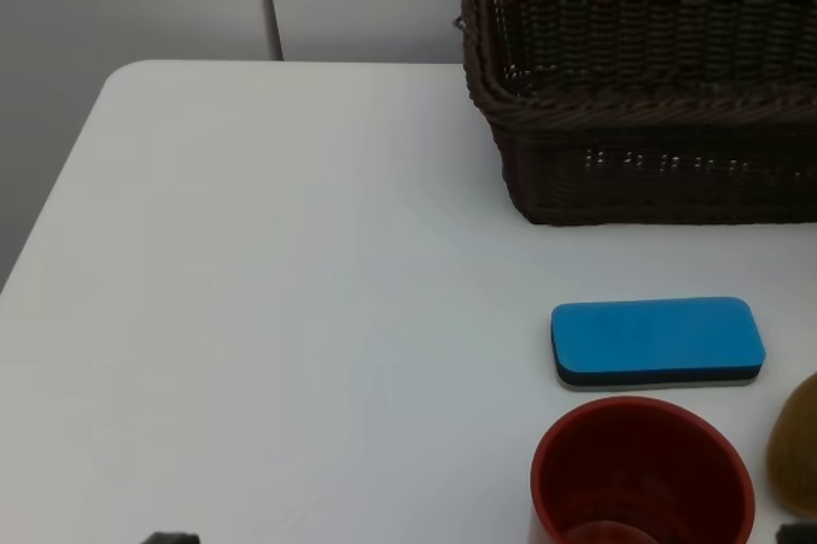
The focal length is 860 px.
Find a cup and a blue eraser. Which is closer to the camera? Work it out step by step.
Cup: at (642, 493), depth ≈ 40.0 cm
Blue eraser: at (623, 344), depth ≈ 47.6 cm
Depths: 40.0 < 47.6
Answer: cup
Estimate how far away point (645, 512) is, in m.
0.404
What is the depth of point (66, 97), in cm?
78.4
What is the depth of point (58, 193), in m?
0.584
